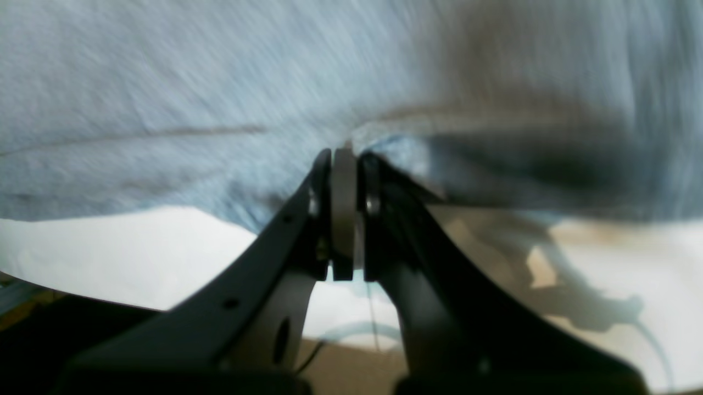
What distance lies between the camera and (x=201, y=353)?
47 millimetres

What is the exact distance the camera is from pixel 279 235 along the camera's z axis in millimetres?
76

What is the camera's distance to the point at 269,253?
0.231 feet
